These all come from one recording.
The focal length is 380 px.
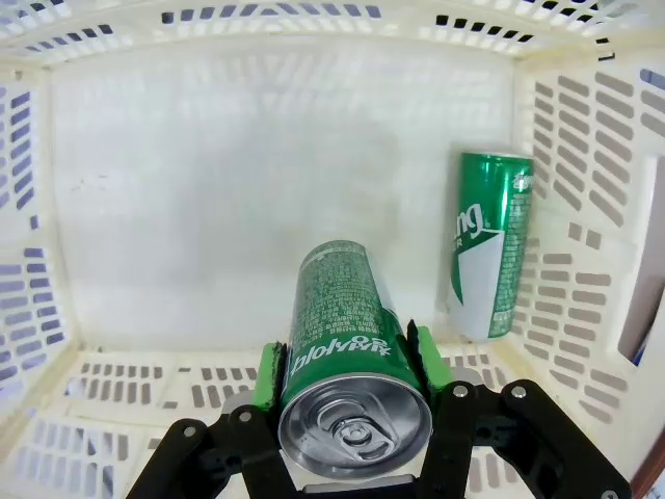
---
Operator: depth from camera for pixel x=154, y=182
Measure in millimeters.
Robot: Somewhere near 246mm.
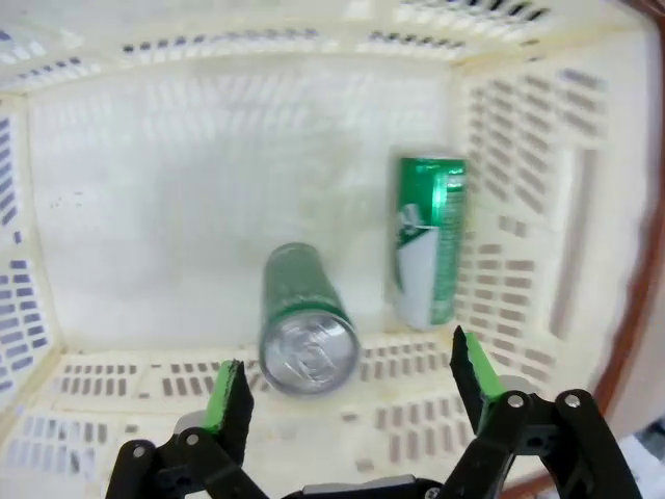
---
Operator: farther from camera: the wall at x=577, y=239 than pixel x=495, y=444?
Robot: Yes.
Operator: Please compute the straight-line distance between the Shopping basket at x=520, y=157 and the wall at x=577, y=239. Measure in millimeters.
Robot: Around 68mm, point to point.
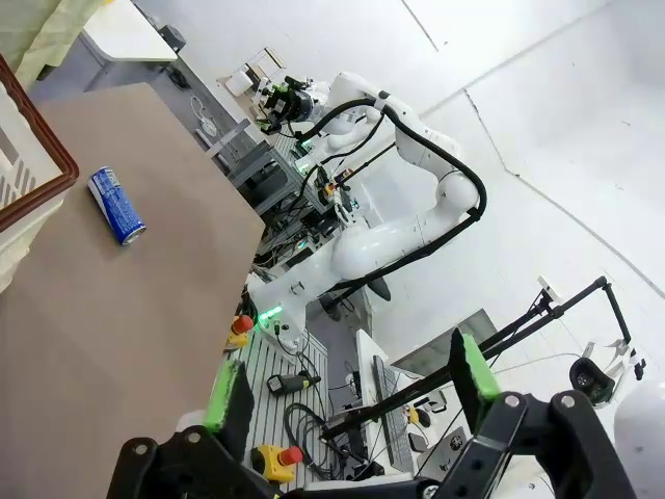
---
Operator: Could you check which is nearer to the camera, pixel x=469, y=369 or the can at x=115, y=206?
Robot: Pixel x=469, y=369 is closer to the camera.
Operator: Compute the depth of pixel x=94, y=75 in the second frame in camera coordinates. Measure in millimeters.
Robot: Depth: 228mm.
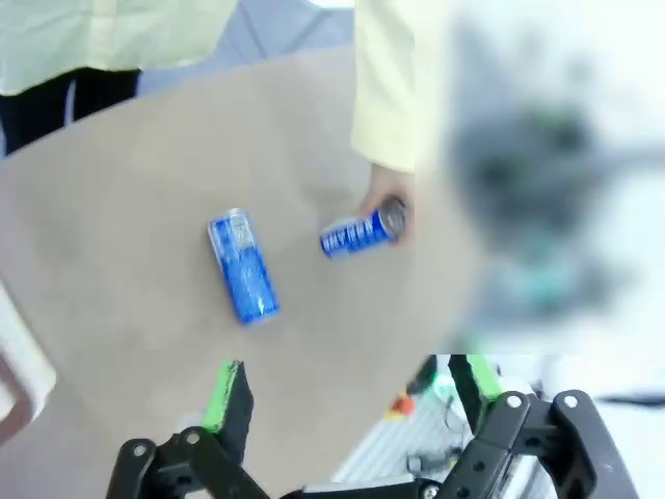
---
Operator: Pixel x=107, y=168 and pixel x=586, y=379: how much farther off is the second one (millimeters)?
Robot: Pixel x=586, y=379 sits 153mm further back.
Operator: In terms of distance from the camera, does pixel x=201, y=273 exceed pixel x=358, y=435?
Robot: No.
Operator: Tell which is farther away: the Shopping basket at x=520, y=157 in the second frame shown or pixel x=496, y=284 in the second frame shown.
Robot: pixel x=496, y=284 in the second frame shown
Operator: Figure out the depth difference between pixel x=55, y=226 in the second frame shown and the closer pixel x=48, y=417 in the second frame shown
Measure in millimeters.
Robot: Looks like 57mm.
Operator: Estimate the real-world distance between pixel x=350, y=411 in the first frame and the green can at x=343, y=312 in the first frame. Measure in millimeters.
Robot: I'd say 42mm.
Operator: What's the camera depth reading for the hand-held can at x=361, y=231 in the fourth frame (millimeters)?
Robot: Approximately 489mm.
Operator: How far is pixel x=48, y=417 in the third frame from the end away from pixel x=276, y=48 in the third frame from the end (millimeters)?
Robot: Close to 315mm.
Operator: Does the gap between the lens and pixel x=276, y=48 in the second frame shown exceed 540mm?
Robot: No.
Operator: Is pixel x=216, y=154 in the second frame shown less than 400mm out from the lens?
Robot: Yes.
